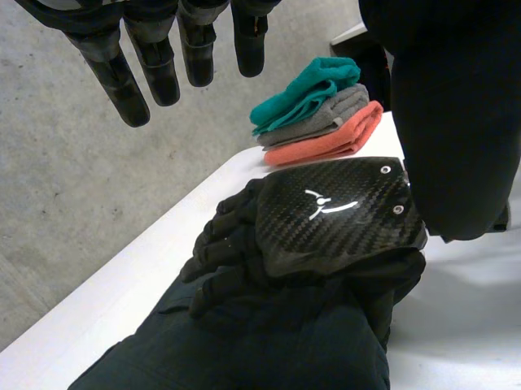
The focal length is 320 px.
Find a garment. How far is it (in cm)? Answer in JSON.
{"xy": [340, 106], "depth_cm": 57.9}
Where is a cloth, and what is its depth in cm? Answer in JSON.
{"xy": [326, 76], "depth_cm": 54.4}
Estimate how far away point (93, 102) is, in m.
0.670
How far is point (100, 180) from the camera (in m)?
0.669
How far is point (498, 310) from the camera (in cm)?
23.2
